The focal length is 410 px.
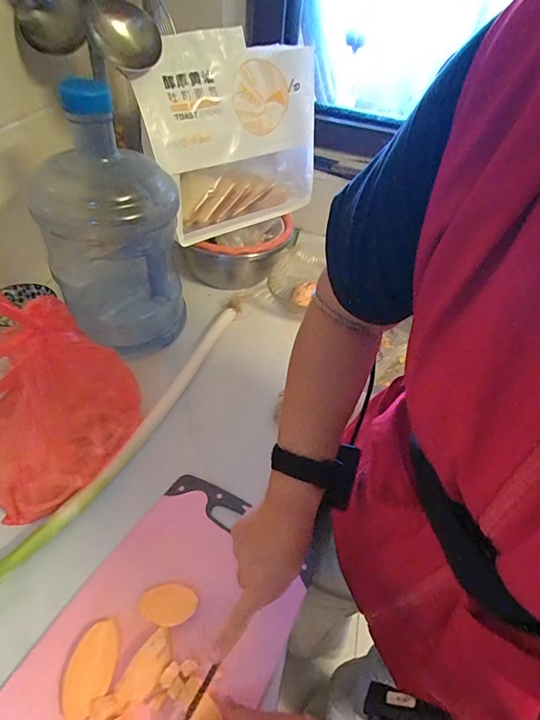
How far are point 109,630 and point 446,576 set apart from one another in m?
0.339

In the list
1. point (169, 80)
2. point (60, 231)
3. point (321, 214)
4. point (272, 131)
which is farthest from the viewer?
point (321, 214)

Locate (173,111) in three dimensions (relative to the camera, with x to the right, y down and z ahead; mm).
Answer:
(-158, -407, 674)

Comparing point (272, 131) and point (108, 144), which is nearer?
point (108, 144)

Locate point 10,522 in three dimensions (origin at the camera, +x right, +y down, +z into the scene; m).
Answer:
(-0.317, 0.199, 0.503)

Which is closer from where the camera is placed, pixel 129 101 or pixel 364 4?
pixel 129 101

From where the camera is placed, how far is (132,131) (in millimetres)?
784

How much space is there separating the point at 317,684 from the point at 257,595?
2.535ft

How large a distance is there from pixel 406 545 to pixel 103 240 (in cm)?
50.3

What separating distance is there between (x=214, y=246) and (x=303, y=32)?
0.382 metres

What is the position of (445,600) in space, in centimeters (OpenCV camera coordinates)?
(14.9, 20.4, 34.9)

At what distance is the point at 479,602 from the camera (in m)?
0.311

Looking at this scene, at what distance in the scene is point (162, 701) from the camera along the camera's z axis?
0.396 m

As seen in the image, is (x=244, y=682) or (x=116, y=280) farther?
(x=116, y=280)

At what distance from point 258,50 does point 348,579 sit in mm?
862

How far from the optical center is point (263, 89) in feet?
2.443

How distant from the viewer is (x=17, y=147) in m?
0.728

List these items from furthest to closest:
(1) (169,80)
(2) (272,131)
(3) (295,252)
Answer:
(3) (295,252)
(2) (272,131)
(1) (169,80)

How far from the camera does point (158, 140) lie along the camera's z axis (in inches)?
26.47

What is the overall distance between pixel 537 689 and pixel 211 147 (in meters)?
0.807

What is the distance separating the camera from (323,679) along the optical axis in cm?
96.9

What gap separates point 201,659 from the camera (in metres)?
0.425

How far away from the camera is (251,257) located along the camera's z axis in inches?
30.06
